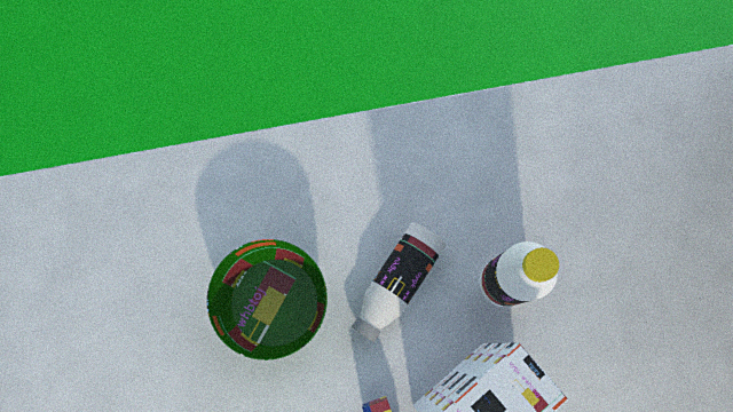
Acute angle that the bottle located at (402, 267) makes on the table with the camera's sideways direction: 56 deg
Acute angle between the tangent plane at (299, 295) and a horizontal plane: 0 deg
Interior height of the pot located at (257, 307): 61 mm
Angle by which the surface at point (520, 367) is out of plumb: 90 deg
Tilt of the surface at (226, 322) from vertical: 18 deg
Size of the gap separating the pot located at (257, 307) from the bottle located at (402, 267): 33 mm
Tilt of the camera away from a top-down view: 11 deg
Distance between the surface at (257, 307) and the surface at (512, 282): 288 mm
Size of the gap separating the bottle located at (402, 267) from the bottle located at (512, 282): 49 mm
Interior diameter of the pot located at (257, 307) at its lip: 122 mm
